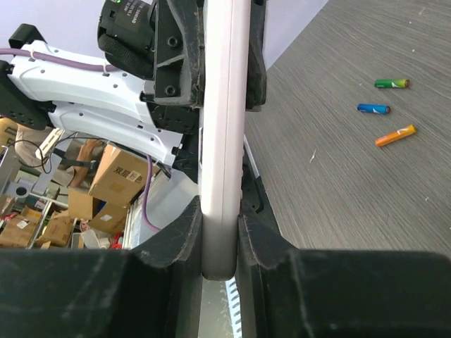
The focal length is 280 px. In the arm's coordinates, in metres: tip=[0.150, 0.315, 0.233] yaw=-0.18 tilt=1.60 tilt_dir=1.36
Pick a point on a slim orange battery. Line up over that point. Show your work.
Slim orange battery: pixel (409, 130)
Where the gripper would land: (399, 293)
Error right in the picture ~ 0.082 m
Error up in the picture ~ 0.152 m
Picture right, in the arm's axes = (cos(yaw), sin(yaw)) = (cos(-0.18), sin(-0.18)) = (0.984, -0.179)
Picture up, in the arm's axes = (-sin(yaw), cos(yaw)) = (0.179, 0.984)
Move = error right * picture right + error up * picture up = 0.082 * (0.984, -0.179) + 0.152 * (0.179, 0.984) = (0.108, 0.135) m
Target = tip + move = (0.150, 0.315) + (0.108, 0.135) = (0.258, 0.450) m
Distance to move = sqrt(0.108**2 + 0.135**2) = 0.173 m
Lined up already (within 0.02 m)? 0.173 >= 0.02, so no
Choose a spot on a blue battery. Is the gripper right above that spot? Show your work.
Blue battery: pixel (382, 109)
Where the gripper would land: (399, 293)
Error right in the picture ~ 0.071 m, ignoring height (the point only appears left of the landing spot because of the viewpoint)
Error up in the picture ~ 0.201 m
Picture right, in the arm's axes = (cos(yaw), sin(yaw)) = (cos(-0.18), sin(-0.18)) = (0.984, -0.179)
Picture up, in the arm's axes = (-sin(yaw), cos(yaw)) = (0.179, 0.984)
Move = error right * picture right + error up * picture up = 0.071 * (0.984, -0.179) + 0.201 * (0.179, 0.984) = (0.106, 0.185) m
Target = tip + move = (0.150, 0.315) + (0.106, 0.185) = (0.256, 0.500) m
Distance to move = sqrt(0.106**2 + 0.185**2) = 0.213 m
Lined up (within 0.02 m)? 0.213 >= 0.02, so no
